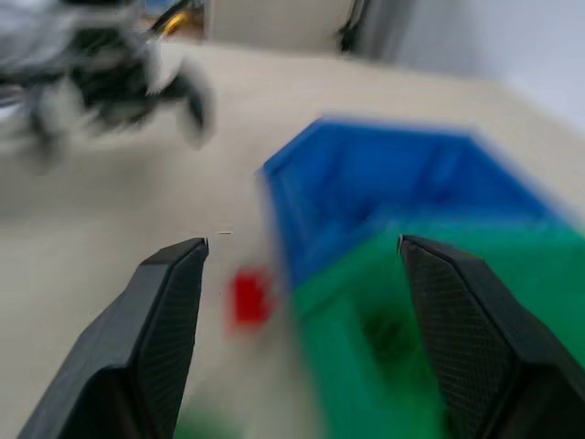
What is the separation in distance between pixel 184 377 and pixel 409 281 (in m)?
0.060

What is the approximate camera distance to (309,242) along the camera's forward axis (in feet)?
0.691

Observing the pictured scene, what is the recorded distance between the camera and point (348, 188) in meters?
0.293

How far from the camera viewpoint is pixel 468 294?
0.068 meters

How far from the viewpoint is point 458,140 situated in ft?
0.948

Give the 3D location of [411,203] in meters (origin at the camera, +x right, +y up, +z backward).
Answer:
(0.108, 0.013, -0.314)

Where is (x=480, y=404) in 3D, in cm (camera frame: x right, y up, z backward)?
(3.4, -3.3, -6.4)

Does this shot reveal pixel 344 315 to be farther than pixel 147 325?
Yes

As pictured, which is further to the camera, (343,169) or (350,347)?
(343,169)

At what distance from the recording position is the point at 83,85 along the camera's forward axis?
0.232m

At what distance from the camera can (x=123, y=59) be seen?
23.2 centimetres

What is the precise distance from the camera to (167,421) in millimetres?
68

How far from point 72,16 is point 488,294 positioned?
273 millimetres

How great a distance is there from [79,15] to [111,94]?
0.160 feet

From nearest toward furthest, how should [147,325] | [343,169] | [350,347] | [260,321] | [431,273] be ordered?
[147,325]
[431,273]
[350,347]
[260,321]
[343,169]

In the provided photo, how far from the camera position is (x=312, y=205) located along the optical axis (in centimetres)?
29.2

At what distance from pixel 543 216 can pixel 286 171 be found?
6.90 inches

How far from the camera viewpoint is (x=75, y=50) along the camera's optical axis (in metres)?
0.227

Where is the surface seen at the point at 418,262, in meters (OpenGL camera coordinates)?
(0.033, -0.011, -0.091)

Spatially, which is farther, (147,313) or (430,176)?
(430,176)

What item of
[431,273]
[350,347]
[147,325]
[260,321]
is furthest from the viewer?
[260,321]

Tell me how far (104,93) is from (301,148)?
0.447 feet

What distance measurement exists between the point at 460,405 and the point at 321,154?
0.711ft
